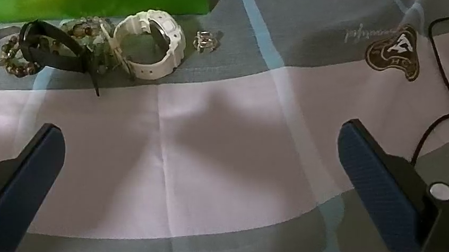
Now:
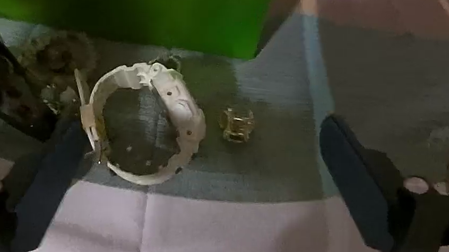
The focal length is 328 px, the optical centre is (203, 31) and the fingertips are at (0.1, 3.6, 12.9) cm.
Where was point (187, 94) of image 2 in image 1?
[170, 17]
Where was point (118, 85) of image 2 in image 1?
[127, 31]
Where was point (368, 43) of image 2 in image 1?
out of view
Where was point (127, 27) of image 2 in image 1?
[124, 6]
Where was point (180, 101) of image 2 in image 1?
[167, 19]
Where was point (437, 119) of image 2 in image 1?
[350, 27]
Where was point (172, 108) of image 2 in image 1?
[163, 24]
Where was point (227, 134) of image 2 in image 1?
[200, 45]
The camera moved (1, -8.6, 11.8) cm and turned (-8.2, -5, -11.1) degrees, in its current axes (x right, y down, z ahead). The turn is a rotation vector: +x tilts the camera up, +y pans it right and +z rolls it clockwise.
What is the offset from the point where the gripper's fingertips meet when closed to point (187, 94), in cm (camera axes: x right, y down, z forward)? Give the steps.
Match in image 1: (170, 17)
Lens distortion: small
Without the rotation = (170, 17) rotated by (8.2, 5, 11.1) degrees = (206, -34)
Parallax in y = -34 - 94 = -128 px
Pixels from centre = -34 - 31 = -65 px
Depth = (focal length * move down - pixels from centre * move ahead) / parallax = (328 * (-8.6) - (-65) * 11.8) / (-128) = (-2820.8 - (-767)) / (-128) = -2053.8 / (-128) = 16.0 cm
Right of the camera = (x - centre x) * depth / focal length = (187 - 203) * 16.0 / 328 = -0.8 cm
Down from the camera = (y - centre y) * depth / focal length = (94 - 31) * 16.0 / 328 = 3.1 cm
From the fingertips = (right, down, depth) - fingertips = (-0.8, 3.1, 16.0) - (0.1, 3.6, 12.9) = (-0.9, -0.5, 3.1) cm
Between the fingers? no
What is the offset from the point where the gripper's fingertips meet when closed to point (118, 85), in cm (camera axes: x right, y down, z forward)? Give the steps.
Match in image 1: (127, 31)
Lens distortion: small
Without the rotation = (127, 31) rotated by (8.2, 5, 11.1) degrees = (162, -28)
Parallax in y = -28 - 85 = -113 px
Pixels from centre = -28 - 31 = -59 px
Depth = (focal length * move down - pixels from centre * move ahead) / parallax = (328 * (-8.6) - (-59) * 11.8) / (-113) = (-2820.8 - (-696.2)) / (-113) = -2124.6 / (-113) = 18.8 cm
Right of the camera ~ -5.1 cm
Down from the camera ~ 3.2 cm
From the fingertips = (right, down, depth) - fingertips = (-5.1, 3.2, 18.8) - (0.1, 3.6, 12.9) = (-5.2, -0.4, 5.9) cm
Between the fingers? no
